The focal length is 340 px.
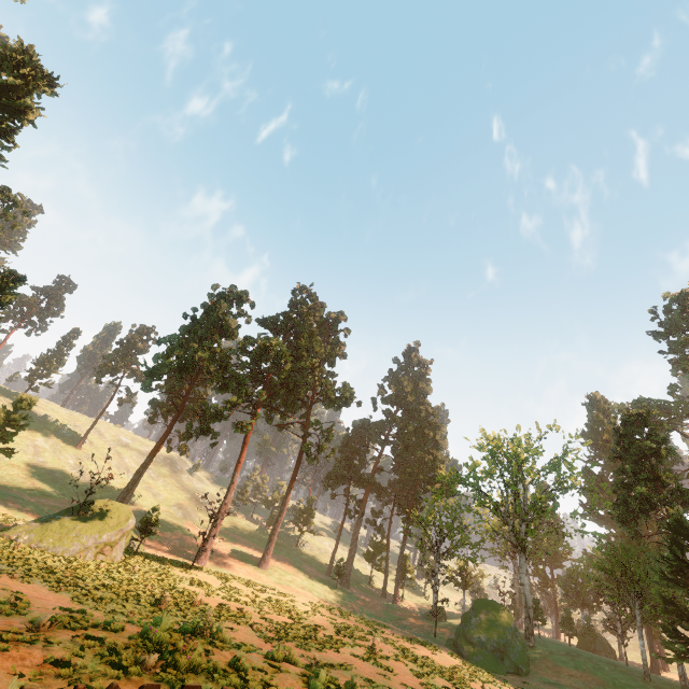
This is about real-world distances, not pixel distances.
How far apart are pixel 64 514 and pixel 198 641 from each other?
2175 cm

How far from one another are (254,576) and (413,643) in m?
17.3

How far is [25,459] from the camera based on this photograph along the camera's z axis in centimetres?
4666

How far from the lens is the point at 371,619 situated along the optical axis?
3253 cm

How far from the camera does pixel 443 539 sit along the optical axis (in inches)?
1788

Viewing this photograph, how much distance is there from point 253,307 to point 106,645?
41.4 m

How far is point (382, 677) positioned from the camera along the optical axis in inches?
687

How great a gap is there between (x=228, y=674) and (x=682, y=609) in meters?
36.6

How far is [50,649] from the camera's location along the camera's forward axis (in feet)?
20.7

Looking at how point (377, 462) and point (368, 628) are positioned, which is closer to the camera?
point (368, 628)

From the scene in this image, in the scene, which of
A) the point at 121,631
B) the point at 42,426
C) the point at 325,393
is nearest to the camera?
the point at 121,631

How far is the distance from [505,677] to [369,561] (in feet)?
107

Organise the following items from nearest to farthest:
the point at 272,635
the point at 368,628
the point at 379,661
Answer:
the point at 272,635 → the point at 379,661 → the point at 368,628

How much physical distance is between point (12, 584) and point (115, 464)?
5604 cm

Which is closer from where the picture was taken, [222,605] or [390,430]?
[222,605]

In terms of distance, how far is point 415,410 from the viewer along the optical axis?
199ft

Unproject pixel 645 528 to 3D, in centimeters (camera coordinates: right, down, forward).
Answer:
(4681, 2856, 5359)

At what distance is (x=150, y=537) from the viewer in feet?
124

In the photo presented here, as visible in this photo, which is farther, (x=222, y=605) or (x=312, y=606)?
(x=312, y=606)

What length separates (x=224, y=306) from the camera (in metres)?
42.2

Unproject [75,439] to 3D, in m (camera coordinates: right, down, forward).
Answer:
(-47.93, 17.00, 61.47)

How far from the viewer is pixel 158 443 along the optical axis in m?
36.9

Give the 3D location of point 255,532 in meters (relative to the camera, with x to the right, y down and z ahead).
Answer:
(-15.43, 32.63, 59.84)
